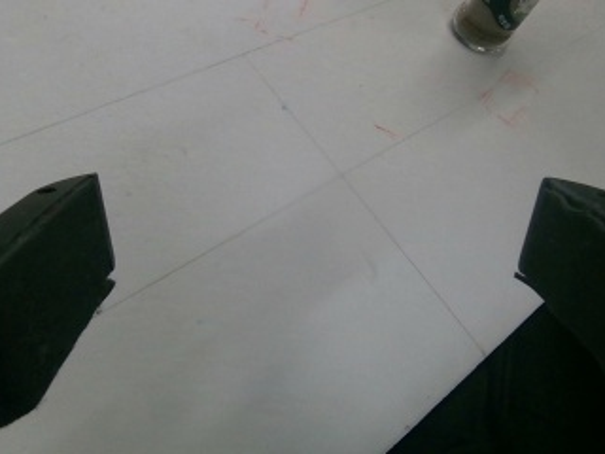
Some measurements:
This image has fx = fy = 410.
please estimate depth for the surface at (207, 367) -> Around 15.9 cm
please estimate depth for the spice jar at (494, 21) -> Around 26.1 cm
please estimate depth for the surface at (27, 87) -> Around 19.5 cm
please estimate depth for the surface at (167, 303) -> Around 16.6 cm
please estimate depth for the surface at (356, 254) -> Around 19.4 cm
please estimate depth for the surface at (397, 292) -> Around 19.0 cm
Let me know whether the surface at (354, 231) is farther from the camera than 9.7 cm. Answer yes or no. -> Yes
